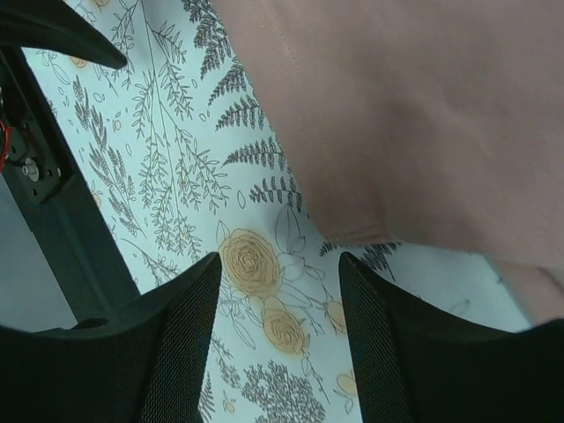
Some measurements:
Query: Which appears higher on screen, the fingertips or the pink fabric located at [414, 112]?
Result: The pink fabric located at [414, 112]
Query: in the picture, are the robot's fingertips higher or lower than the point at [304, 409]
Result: Higher
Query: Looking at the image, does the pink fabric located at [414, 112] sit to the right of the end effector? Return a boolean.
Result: True
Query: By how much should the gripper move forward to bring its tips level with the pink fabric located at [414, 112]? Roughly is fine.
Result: 2 centimetres
